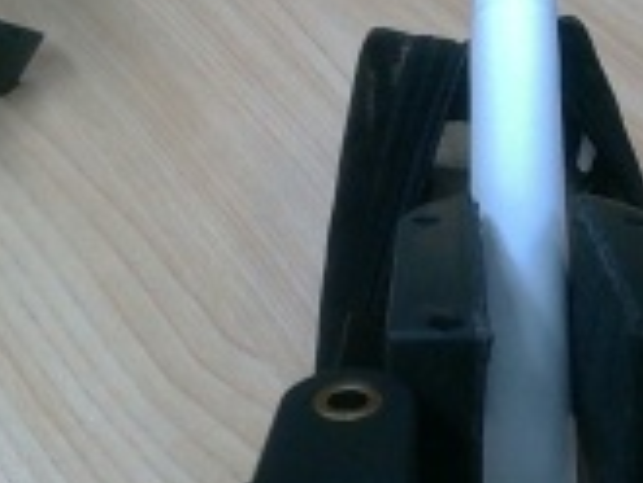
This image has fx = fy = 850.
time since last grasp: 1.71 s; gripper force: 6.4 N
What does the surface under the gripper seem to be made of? It seems to be made of wood, or something finished to look like wood.
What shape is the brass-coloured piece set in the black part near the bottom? A round ring
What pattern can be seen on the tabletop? It has a pattern of streaky, curving grain lines.
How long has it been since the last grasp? It has been 1.71 s since the last grasp.
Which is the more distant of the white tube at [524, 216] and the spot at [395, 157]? The spot at [395, 157] is further away.
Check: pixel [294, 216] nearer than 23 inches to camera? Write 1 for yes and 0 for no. 1
